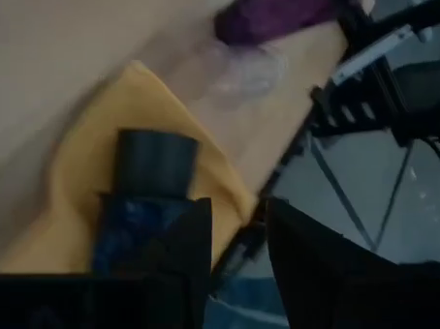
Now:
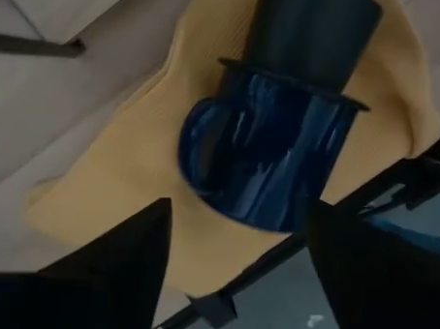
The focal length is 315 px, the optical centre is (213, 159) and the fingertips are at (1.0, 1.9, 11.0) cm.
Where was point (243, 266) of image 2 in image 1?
out of view
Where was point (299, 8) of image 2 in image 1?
[152, 150]
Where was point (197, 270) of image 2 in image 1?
out of view
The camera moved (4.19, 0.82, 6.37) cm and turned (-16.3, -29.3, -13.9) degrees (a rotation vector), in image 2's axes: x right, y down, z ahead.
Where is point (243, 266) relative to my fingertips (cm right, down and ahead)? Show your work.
Same point in image 1: out of view, so can't triangulate
Depth by eye ≈ 30.1 cm
Right of the camera = (x - centre x) · depth / focal length = (243 - 213) · 30.1 / 315 = 2.9 cm
Down from the camera = (y - centre y) · depth / focal length = (266 - 159) · 30.1 / 315 = 10.2 cm
Offset = (right, down, depth) - fingertips = (2.9, 10.2, 30.1) - (1.0, 1.9, 11.0) = (1.9, 8.3, 19.1) cm
If I closed now, would that point be between the fingertips? no
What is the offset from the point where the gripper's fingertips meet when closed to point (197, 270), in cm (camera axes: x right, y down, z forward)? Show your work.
Same point in image 1: out of view, so can't triangulate
Depth by eye ≈ 29.2 cm
Right of the camera = (x - centre x) · depth / focal length = (197 - 213) · 29.2 / 315 = -1.5 cm
Down from the camera = (y - centre y) · depth / focal length = (270 - 159) · 29.2 / 315 = 10.3 cm
Offset = (right, down, depth) - fingertips = (-1.5, 10.3, 29.2) - (1.0, 1.9, 11.0) = (-2.5, 8.4, 18.2) cm
If I closed now, would that point be between the fingertips? no
